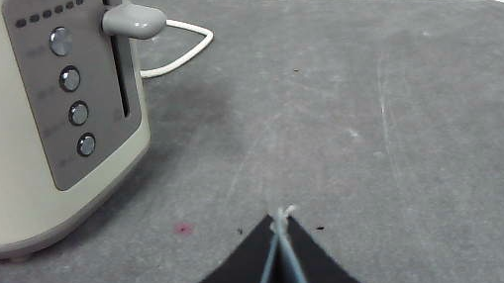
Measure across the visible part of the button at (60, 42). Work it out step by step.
Actual size: about 1.4 cm
Endpoints: (60, 27), (60, 55)
Apparent size = 55 - 27 = 28 px
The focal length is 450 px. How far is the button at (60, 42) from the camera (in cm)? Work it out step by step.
Distance = focal length * actual size / apparent size = 450 * 1.4 / 28 = 22.5 cm
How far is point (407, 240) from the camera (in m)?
0.29
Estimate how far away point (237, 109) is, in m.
0.43
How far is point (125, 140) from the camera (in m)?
0.29
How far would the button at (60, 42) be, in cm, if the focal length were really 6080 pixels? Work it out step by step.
Distance = focal length * actual size / apparent size = 6080 * 1.4 / 28 = 304.0 cm
